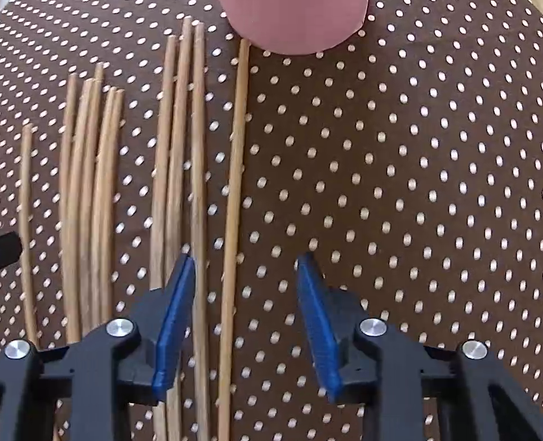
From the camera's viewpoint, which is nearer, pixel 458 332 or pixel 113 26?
pixel 458 332

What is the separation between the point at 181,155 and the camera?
17.3 cm

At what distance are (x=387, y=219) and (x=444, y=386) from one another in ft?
0.325

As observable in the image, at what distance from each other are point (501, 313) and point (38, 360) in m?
0.199

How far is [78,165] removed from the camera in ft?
0.581

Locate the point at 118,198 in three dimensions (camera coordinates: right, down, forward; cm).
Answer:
(-8.4, -1.1, 17.7)

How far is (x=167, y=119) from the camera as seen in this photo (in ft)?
0.573

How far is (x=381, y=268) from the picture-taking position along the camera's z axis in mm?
160

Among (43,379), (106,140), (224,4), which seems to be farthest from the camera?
(106,140)

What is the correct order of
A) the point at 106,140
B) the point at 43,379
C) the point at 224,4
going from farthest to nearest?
the point at 106,140 > the point at 224,4 > the point at 43,379

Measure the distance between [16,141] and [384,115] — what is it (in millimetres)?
237

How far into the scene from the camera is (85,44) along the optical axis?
0.185m

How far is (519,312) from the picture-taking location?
0.149 meters

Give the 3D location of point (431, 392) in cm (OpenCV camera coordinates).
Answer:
(4.1, 4.5, 7.3)

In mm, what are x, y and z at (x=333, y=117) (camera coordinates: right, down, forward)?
(31, -50, 165)

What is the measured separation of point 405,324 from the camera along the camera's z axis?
0.516 feet

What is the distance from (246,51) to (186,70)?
3.6 centimetres

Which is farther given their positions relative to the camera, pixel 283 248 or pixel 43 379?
pixel 283 248

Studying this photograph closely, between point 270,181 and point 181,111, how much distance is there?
6.1 cm

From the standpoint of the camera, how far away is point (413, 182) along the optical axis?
6.32 inches

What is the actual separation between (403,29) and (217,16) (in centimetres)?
10.8

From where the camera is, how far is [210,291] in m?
0.170

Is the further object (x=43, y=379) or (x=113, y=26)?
(x=113, y=26)
